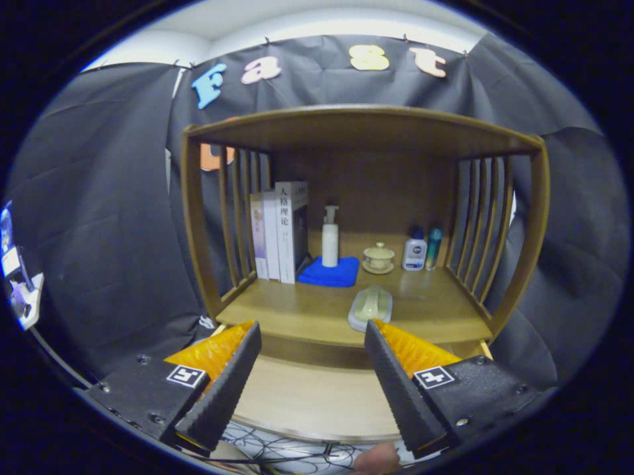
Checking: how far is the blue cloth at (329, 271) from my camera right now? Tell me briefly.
The blue cloth at (329, 271) appears at a camera distance of 54.1cm.
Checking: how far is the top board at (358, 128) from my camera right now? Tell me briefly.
The top board at (358, 128) appears at a camera distance of 30.2cm.
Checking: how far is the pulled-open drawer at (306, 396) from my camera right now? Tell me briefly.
The pulled-open drawer at (306, 396) appears at a camera distance of 26.9cm.
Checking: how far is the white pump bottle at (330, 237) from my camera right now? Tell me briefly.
The white pump bottle at (330, 237) appears at a camera distance of 56.7cm.
